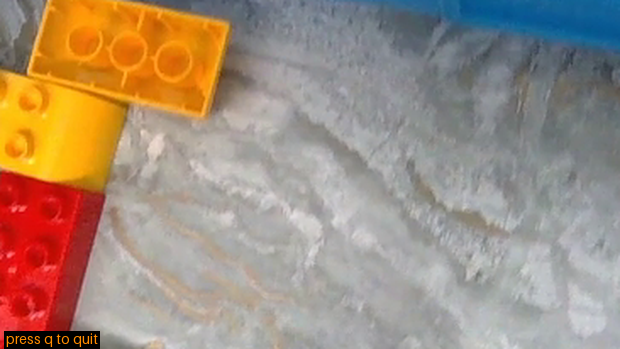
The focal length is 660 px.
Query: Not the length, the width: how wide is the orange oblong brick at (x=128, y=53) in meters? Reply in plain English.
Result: Looks like 0.032 m.
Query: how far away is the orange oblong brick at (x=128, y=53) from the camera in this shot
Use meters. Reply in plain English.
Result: 0.219 m from the camera.
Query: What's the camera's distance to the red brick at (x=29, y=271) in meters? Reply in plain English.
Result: Looks like 0.215 m.
